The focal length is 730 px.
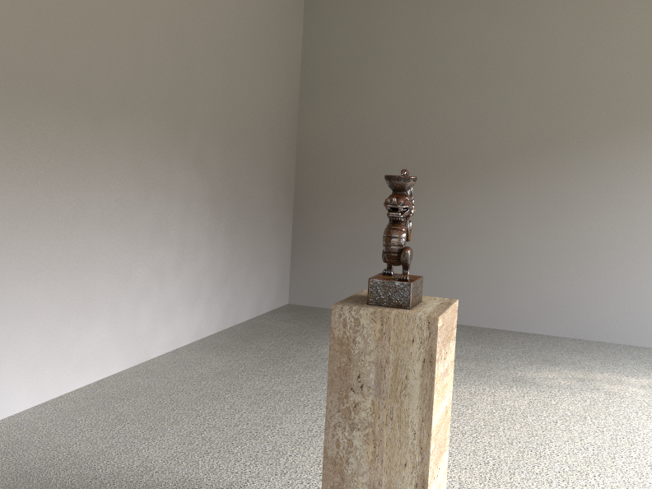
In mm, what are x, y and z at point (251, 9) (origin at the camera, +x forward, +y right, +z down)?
(4733, -491, -1549)

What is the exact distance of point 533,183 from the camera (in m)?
5.17

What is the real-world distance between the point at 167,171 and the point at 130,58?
67cm

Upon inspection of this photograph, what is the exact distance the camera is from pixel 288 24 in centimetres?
535

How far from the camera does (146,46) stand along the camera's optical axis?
362 centimetres

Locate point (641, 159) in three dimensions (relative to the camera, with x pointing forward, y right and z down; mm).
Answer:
(4932, 2110, -572)

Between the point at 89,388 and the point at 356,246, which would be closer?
the point at 89,388

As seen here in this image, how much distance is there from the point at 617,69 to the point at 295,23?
7.60 feet

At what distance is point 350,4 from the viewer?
549 centimetres

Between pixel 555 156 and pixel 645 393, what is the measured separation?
185cm

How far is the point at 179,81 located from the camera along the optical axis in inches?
156

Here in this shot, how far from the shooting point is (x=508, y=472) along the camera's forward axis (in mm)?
2725

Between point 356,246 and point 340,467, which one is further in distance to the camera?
point 356,246

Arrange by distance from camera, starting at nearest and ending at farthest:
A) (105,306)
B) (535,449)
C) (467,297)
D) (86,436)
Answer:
(86,436) < (535,449) < (105,306) < (467,297)

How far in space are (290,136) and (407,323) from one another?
12.6 feet

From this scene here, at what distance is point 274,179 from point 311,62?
3.30 ft

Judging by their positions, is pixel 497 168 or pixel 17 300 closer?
pixel 17 300

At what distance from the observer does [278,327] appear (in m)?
4.94

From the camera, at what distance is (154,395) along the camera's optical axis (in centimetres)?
334

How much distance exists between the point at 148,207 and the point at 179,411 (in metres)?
1.15

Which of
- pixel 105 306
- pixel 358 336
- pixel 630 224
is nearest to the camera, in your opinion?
pixel 358 336

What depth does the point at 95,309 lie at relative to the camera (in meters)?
3.43

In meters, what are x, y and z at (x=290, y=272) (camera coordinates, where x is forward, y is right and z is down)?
(5.81, -0.29, 0.22)
